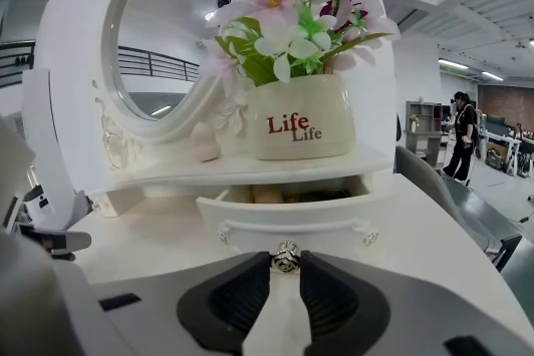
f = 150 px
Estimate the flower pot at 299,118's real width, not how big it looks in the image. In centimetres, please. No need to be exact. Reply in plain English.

A gripper closing on the flower pot at 299,118 needs an opening of about 7 cm.

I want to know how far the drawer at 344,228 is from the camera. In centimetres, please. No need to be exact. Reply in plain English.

Measured from the camera, the drawer at 344,228 is 11 cm away.

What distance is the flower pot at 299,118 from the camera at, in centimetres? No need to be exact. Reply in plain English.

The depth of the flower pot at 299,118 is 13 cm.

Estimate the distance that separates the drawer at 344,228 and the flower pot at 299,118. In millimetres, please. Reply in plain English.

Measured point to point, the drawer at 344,228 and the flower pot at 299,118 are 99 mm apart.

